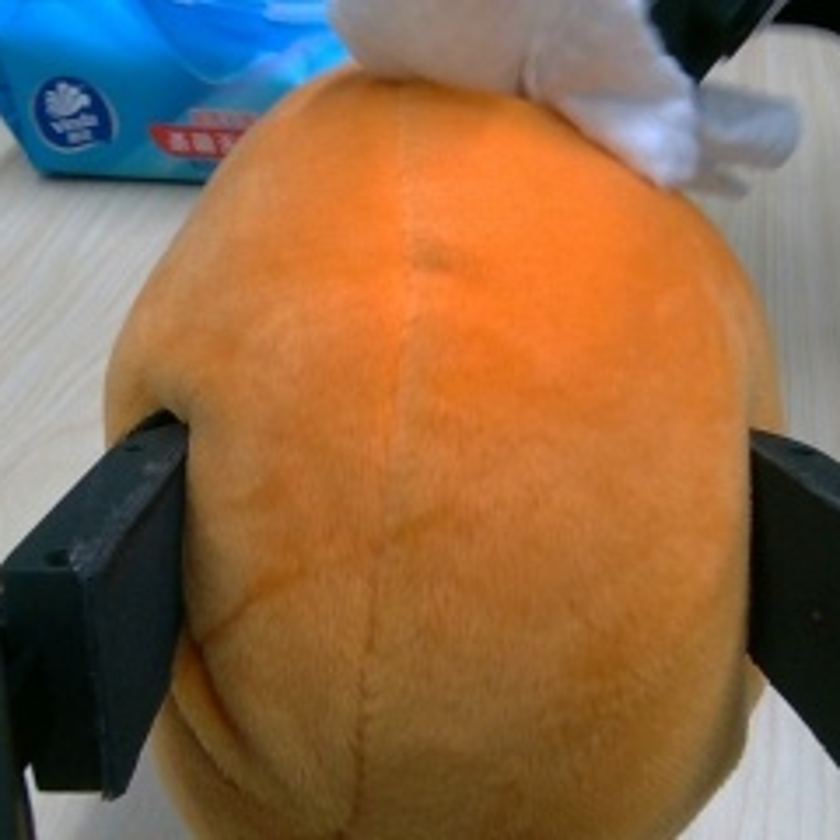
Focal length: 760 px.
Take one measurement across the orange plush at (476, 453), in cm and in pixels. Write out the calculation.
Real size: about 5.9 cm
Endpoints: (190, 453), (747, 453)
Size in pixels = 747 - 190 = 557 px
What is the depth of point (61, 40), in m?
0.273
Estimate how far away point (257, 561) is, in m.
0.074
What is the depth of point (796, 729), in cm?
15.8
